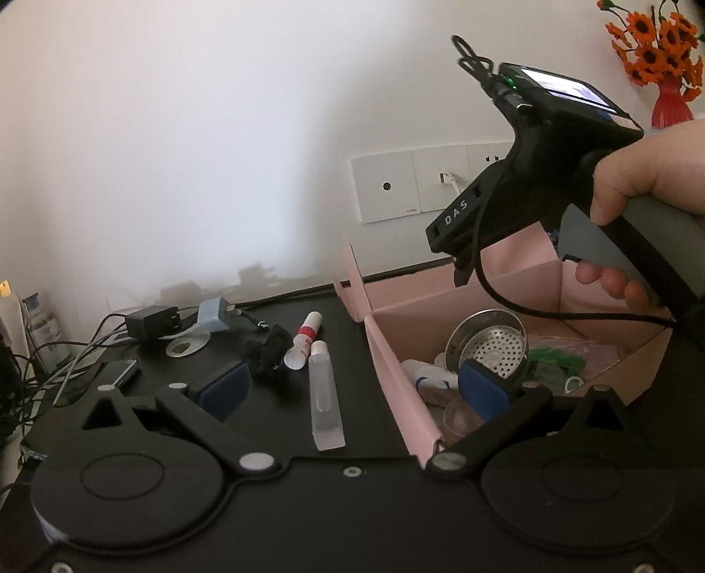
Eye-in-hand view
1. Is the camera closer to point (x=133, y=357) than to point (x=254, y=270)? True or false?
True.
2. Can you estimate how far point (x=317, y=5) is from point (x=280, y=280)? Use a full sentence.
A string stretched from point (x=280, y=280) to point (x=317, y=5) would measure 40.3 cm.
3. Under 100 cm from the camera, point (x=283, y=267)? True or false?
True.
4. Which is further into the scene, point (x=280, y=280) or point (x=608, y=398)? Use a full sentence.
Between point (x=608, y=398) and point (x=280, y=280), the one that lies farther from the camera is point (x=280, y=280).
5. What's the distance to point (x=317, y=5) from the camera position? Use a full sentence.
The distance between the lens and point (x=317, y=5) is 33.2 cm.
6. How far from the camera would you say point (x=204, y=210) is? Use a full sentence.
The scene depth at point (x=204, y=210) is 40.3 cm.
